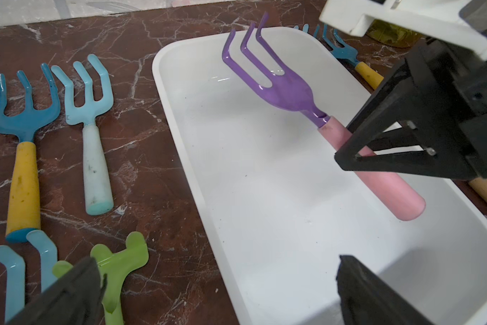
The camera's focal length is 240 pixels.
The gripper needs to line up with the pink handle; what side-to-side move does that take?
right: 146 millimeters
In the direction the gripper is pointing, how far off is the pink handle?
~98 millimeters
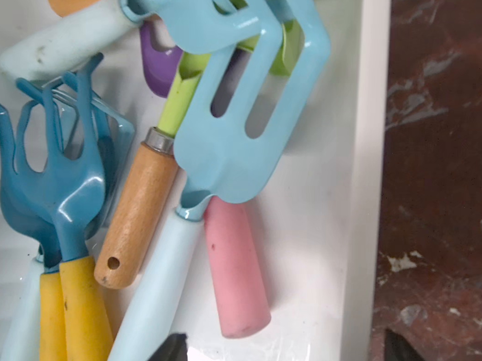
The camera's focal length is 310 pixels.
The gripper needs to line up with the pink handle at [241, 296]; what side-to-side move does that take?
left: 20 millimeters
In the direction the gripper is pointing, how far off is the pink handle?
~44 millimeters
